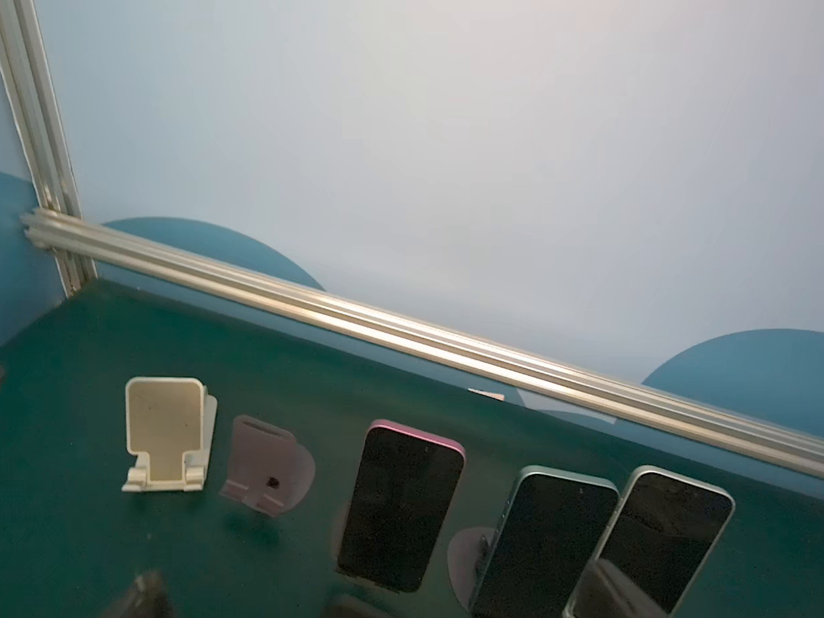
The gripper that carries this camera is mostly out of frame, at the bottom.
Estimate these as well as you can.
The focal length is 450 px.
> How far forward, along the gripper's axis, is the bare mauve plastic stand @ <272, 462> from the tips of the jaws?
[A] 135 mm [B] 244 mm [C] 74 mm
[B] 244 mm
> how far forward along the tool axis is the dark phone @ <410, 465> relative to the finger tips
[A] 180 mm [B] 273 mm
[A] 180 mm
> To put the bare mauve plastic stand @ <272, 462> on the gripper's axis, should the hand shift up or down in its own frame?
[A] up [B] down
[B] down
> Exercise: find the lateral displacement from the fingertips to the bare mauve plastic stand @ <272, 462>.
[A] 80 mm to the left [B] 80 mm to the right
[A] 80 mm to the left
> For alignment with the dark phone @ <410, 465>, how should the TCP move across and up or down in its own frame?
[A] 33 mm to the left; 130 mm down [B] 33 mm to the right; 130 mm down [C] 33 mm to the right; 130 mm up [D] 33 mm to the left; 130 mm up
[B] 33 mm to the right; 130 mm down
